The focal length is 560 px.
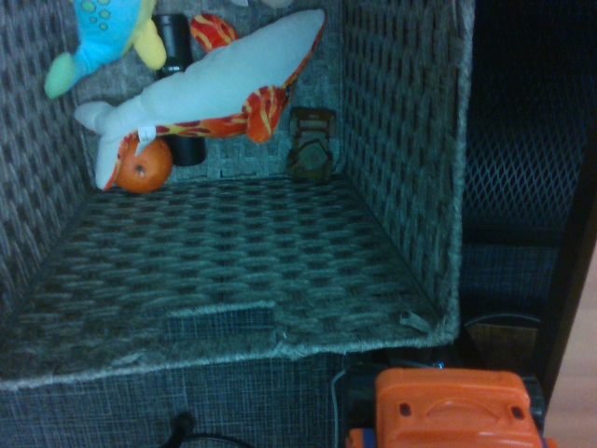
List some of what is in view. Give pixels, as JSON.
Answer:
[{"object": "car", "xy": [448, 411]}]

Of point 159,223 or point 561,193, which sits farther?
point 561,193

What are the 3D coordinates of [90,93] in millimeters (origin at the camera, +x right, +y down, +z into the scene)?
(-185, -110, 503)

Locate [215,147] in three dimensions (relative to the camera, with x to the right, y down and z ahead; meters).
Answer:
(-0.079, -0.067, 0.527)

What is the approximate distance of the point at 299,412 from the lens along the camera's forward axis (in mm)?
719

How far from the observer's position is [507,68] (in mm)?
639

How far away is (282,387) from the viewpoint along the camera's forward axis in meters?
0.703

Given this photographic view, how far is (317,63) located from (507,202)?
13.10 inches

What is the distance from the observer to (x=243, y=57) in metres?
0.454

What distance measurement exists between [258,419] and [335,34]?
18.80 inches

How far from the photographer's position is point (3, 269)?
1.219ft

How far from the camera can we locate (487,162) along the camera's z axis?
67.9 cm

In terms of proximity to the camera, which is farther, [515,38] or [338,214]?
[515,38]

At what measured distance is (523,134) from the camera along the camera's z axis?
66.8 centimetres

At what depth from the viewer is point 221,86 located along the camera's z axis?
18.05 inches

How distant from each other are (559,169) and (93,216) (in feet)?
1.745

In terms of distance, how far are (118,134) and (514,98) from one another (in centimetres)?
43.9
